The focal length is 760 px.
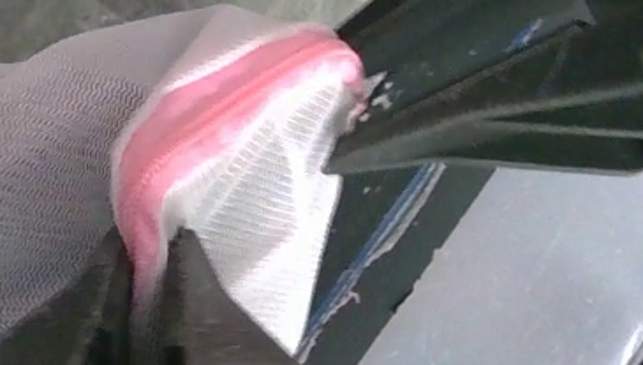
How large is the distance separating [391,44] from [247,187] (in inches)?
2.04

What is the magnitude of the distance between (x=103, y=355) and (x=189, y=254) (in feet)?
0.121

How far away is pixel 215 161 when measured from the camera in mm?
135

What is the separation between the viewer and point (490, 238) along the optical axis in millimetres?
464

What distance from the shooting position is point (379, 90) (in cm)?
18.0

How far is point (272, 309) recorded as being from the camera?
16.2 cm

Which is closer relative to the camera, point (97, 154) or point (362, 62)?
point (97, 154)

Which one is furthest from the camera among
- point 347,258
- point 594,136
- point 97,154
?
point 347,258

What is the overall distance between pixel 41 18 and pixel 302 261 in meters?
0.109

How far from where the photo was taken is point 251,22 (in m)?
0.154

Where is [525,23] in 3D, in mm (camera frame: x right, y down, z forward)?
(48, -38, 191)

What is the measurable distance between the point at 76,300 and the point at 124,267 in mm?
17

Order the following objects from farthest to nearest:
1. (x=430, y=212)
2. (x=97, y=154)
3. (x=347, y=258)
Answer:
(x=430, y=212) > (x=347, y=258) > (x=97, y=154)

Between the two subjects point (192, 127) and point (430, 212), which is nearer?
point (192, 127)

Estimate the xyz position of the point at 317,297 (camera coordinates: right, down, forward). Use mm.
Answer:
(-3, 54, 365)

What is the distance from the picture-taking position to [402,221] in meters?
0.384

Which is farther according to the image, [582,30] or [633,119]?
[633,119]

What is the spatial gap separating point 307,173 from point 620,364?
67.0cm

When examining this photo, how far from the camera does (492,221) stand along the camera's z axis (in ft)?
1.496

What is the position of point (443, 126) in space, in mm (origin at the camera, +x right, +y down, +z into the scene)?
(25, -12, 168)

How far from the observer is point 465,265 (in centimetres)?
45.6

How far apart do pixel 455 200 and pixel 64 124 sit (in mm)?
290

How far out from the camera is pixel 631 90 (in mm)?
146
